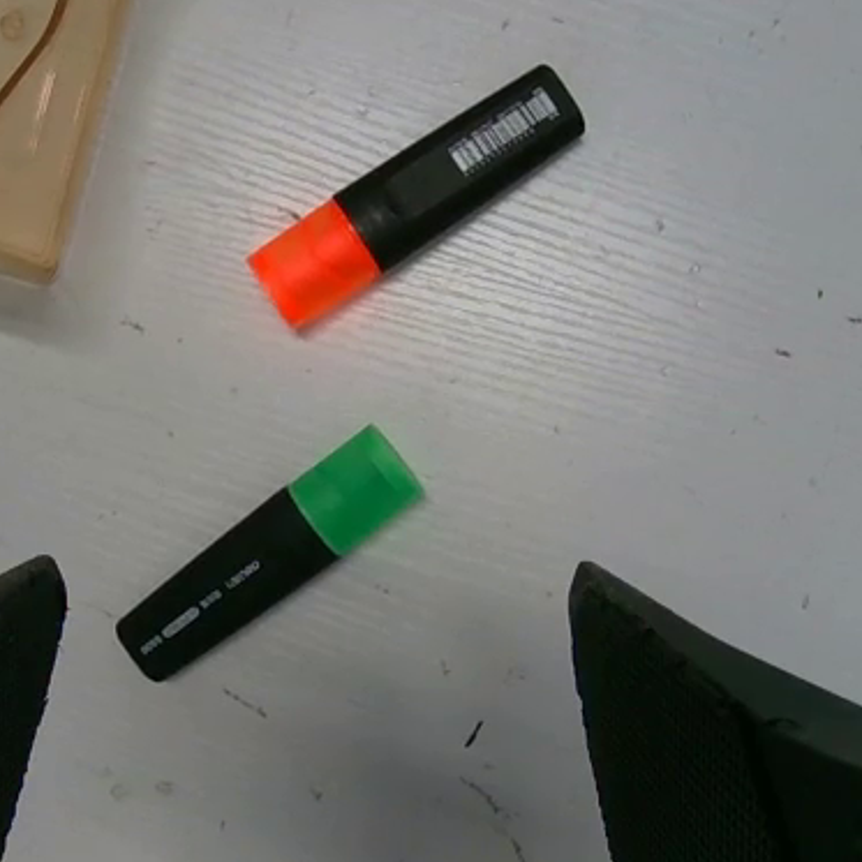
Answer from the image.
> the orange-capped highlighter seen at (394, 211), width
2.5 centimeters
> What is the real-world size of the orange-capped highlighter seen at (394, 211) at its longest?
10.3 centimeters
> The orange cap seen at (317, 264) — how wide is it in reality?
3.1 centimeters
> Depth estimate for the orange-capped highlighter seen at (394, 211), please.
26.1 centimeters
